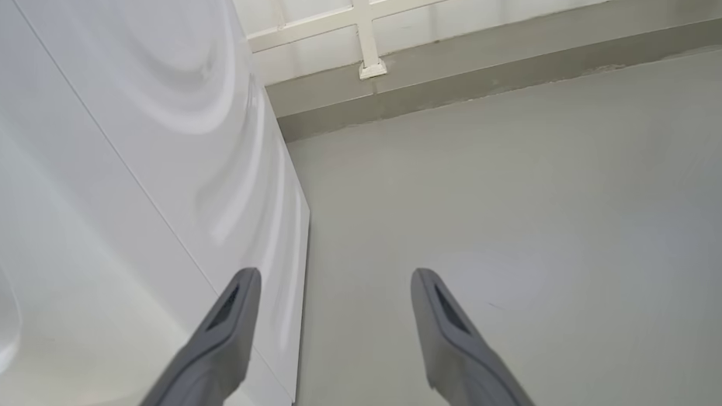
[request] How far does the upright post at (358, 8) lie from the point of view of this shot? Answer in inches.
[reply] roughly 40.4 in
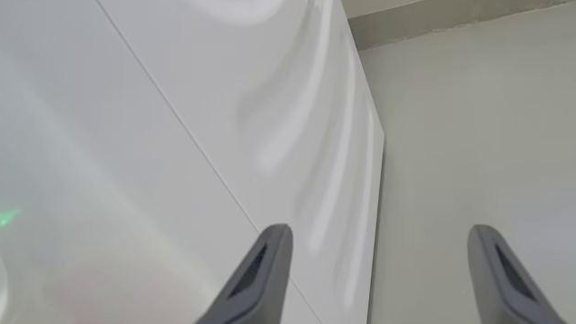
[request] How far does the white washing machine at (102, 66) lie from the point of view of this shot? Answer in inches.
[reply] roughly 7.8 in
